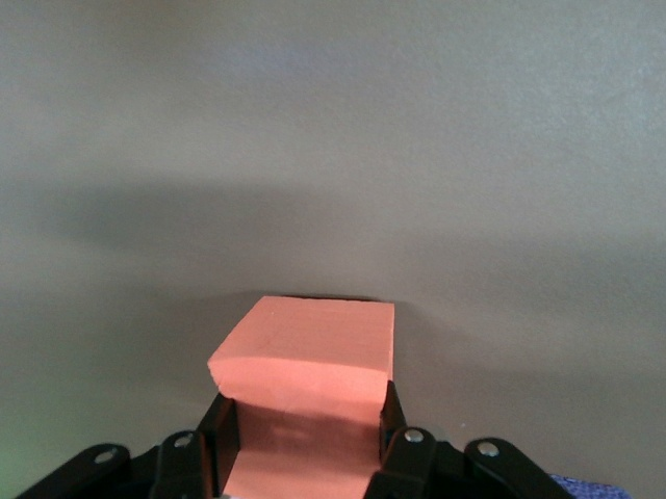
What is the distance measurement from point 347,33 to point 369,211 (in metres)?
0.079

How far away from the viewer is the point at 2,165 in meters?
0.212

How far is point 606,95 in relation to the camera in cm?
16.6

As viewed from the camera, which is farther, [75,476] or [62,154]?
[62,154]

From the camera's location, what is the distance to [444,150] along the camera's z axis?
0.180 meters

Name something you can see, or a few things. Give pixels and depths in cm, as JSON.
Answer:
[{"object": "orange block", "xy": [307, 343], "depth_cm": 14.2}]

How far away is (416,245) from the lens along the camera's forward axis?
0.628ft

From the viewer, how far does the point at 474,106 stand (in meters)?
0.174

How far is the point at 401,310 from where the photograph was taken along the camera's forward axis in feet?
0.656

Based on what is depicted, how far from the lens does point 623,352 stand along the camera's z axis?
0.624 ft

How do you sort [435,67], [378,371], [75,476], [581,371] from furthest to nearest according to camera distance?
[581,371] > [435,67] > [378,371] > [75,476]

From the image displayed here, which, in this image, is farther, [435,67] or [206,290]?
[206,290]

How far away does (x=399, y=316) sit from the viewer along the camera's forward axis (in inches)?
7.91

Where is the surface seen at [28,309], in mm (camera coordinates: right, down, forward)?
(-177, 34, 230)

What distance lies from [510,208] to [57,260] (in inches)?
9.33

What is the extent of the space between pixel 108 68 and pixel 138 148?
3.9 centimetres

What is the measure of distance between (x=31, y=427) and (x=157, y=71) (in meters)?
0.232

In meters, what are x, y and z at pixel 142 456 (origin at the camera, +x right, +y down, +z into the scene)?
(-0.055, 0.059, 0.114)
